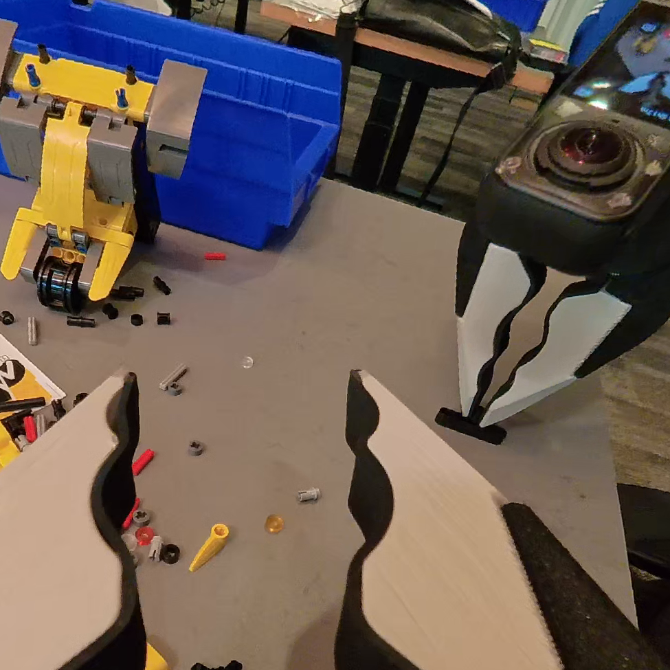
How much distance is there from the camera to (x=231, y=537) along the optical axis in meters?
0.227

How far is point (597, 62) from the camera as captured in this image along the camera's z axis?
196 millimetres

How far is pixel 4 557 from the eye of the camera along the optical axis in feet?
0.229

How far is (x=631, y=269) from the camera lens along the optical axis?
249 mm

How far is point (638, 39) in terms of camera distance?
0.201 m

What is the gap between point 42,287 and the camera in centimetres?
30.9

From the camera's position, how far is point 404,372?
1.205 ft

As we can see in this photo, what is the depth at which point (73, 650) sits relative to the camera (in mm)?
58

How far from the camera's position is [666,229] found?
0.236 meters
